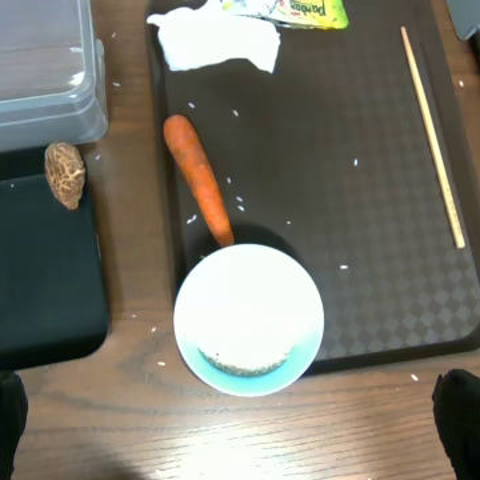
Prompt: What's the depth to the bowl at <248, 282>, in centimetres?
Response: ~37.5 centimetres

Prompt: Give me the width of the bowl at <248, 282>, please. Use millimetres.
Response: ~120 millimetres

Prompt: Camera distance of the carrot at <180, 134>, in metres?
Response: ~0.396 metres

